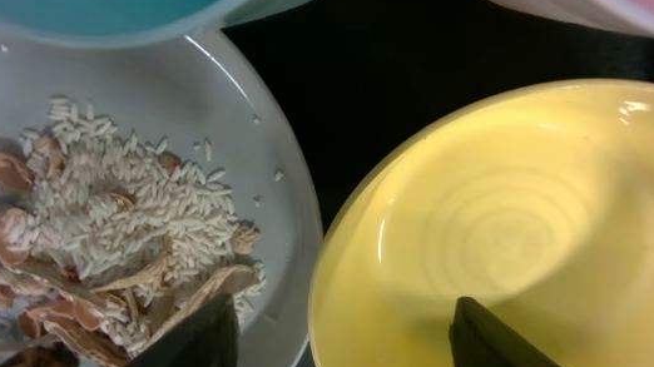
> What's the as-the-crow-flies distance from the surface at [213, 168] to the surface at [202, 246] in inches? Number only.
1.1
> the depth at the surface at [491, 207] in inches? Number only.
5.4
> Give me the depth of the surface at [350, 347]. [inches] Number only.
5.1
